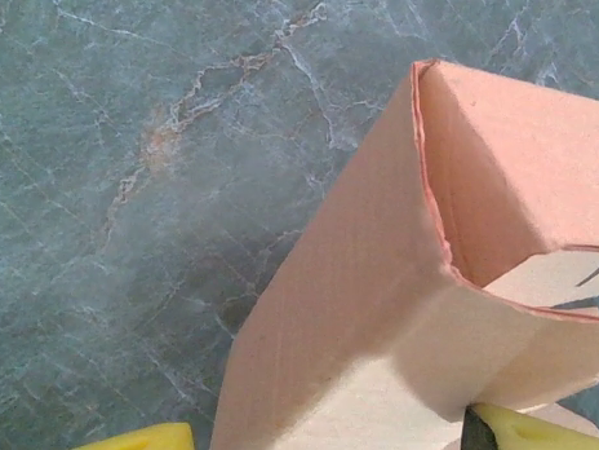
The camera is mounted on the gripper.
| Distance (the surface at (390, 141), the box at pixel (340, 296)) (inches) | 1 |
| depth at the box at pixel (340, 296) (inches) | 3 |
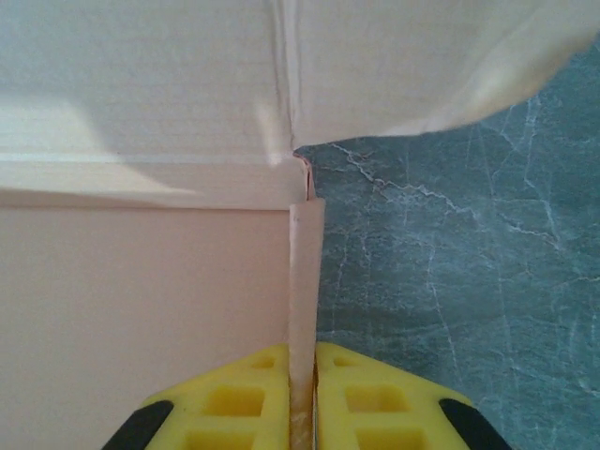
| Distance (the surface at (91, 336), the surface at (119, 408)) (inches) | 1 |
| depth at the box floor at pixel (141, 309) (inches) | 5 |
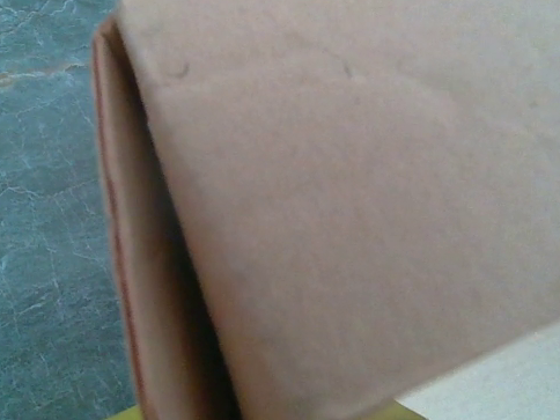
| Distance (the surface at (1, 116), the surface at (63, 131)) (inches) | 1 |
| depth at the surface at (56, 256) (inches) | 7 |
